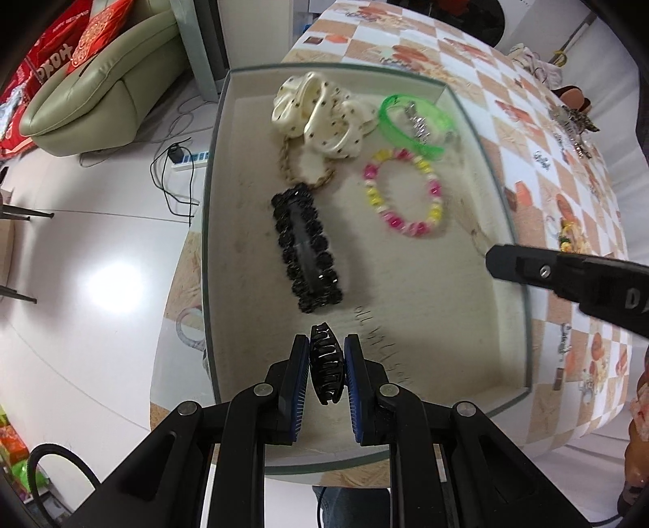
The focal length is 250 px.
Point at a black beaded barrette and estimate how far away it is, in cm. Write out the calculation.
Pixel: (303, 241)
Edge pixels: (282, 255), (327, 241)
Span in the image = sqrt((327 - 282)**2 + (255 - 241)**2) = 47 px
True span ~ 2.8 cm
Depth = focal length * true span / span in the image = 250 * 2.8 / 47 = 14.9 cm
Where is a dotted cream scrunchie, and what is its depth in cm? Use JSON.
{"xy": [312, 105], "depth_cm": 12.9}
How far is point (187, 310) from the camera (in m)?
0.148
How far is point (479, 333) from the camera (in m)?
0.165
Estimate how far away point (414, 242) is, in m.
0.169
